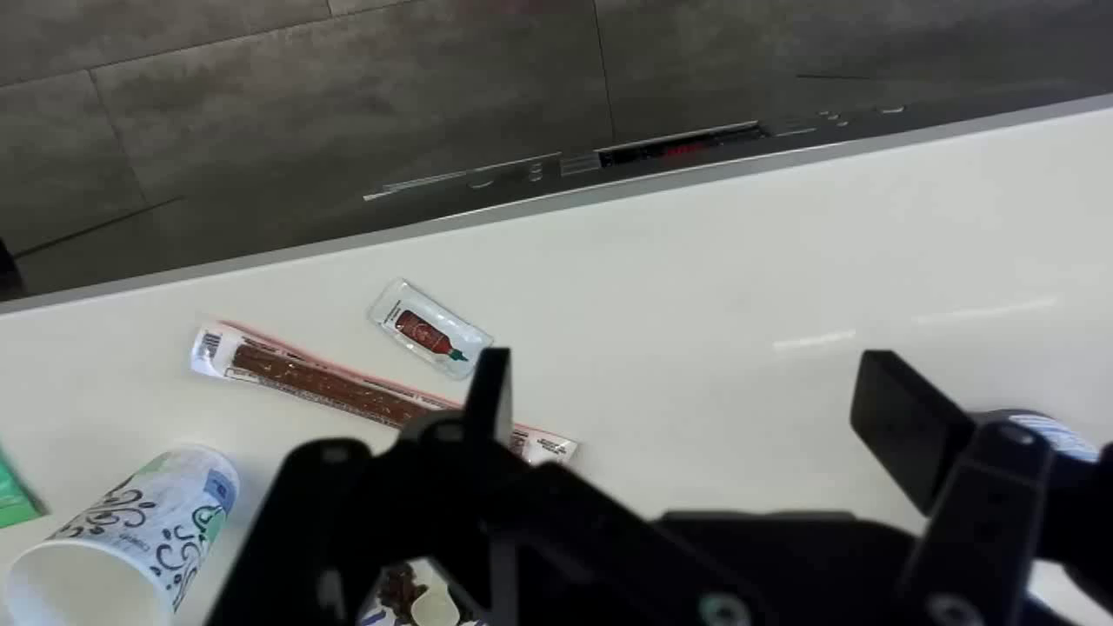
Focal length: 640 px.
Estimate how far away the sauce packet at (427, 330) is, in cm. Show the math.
Real size ≈ 3.6 cm
Endpoints: (413, 352), (443, 307)
Apparent size = √((443 − 413)² + (352 − 307)²) = 54 px
Depth = focal length × real size ÷ apparent size = 640 × 3.6 ÷ 54 = 42.7 cm
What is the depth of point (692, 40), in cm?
112.8
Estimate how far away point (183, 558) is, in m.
0.368
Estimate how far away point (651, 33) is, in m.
1.123
